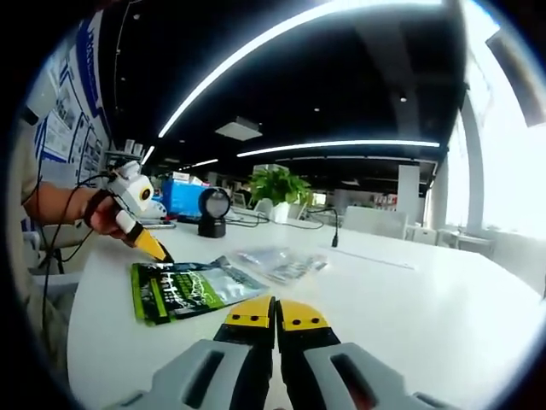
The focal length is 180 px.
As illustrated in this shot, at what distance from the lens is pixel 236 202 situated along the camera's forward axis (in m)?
4.445

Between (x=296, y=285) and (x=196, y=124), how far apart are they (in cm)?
495.3

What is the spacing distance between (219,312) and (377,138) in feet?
13.764

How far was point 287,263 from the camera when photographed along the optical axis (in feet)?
1.092

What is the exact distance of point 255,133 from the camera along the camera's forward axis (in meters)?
4.061

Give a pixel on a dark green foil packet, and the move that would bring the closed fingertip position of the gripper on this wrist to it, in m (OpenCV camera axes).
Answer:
(187,288), offset (-0.121, 0.033, 0.045)

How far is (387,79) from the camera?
5.634 feet

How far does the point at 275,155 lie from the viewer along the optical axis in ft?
17.531

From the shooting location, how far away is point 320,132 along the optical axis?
3858mm

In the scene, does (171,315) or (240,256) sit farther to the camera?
(240,256)

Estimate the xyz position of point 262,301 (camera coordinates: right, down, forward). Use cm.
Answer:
(-1.2, 5.3, 9.6)

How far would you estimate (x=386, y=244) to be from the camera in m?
0.645

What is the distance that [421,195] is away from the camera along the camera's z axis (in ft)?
14.537

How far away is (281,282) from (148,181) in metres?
0.289

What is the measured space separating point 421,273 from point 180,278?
0.471 m

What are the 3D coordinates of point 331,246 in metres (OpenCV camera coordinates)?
(0.151, 0.111, 0.548)

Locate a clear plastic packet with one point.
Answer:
[277, 261]

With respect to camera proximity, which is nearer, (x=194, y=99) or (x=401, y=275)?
(x=401, y=275)

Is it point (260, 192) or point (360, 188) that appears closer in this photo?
point (260, 192)
